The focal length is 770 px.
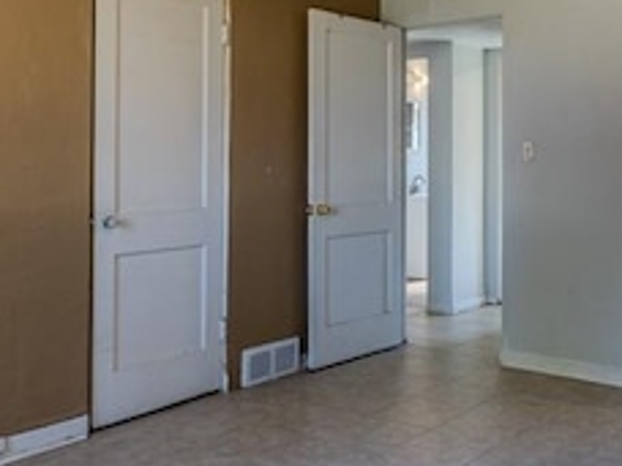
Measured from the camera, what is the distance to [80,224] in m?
3.50

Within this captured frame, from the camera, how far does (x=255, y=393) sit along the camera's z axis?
13.5 feet

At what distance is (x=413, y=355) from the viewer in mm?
4813

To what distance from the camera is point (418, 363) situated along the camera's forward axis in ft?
15.1

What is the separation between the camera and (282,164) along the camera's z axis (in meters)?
4.37

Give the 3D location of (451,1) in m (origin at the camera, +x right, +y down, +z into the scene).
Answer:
(0.89, -1.45, 4.58)

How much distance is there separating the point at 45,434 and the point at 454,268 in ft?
11.6

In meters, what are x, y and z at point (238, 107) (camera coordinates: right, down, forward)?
(-0.35, -0.68, 4.11)

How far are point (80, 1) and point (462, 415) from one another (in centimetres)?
252

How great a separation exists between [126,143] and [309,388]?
157 centimetres

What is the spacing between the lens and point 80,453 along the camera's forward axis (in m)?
3.40

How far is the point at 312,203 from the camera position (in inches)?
175

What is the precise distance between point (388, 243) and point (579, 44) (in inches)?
68.0

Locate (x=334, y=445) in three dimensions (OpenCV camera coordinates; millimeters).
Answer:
(128, 871, 3335)

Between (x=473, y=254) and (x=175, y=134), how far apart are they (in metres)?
3.29

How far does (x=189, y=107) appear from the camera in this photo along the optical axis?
153 inches

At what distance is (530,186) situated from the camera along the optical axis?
4.30 meters

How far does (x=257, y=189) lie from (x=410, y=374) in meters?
1.34
